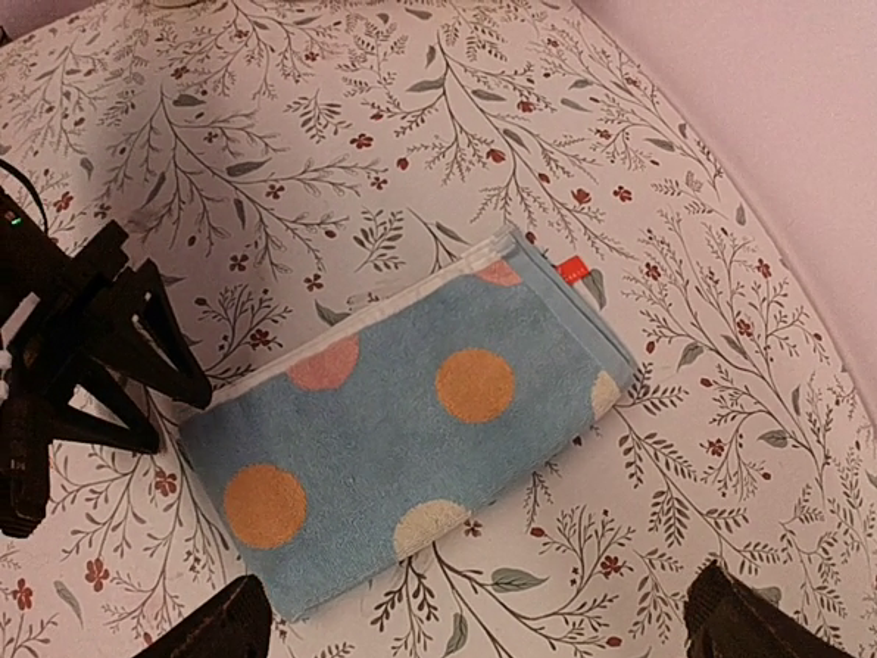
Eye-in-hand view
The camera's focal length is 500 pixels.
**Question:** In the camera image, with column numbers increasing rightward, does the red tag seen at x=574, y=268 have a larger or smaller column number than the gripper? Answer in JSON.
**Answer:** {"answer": "larger"}

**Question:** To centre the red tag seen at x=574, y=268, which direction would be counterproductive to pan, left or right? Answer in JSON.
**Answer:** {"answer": "left"}

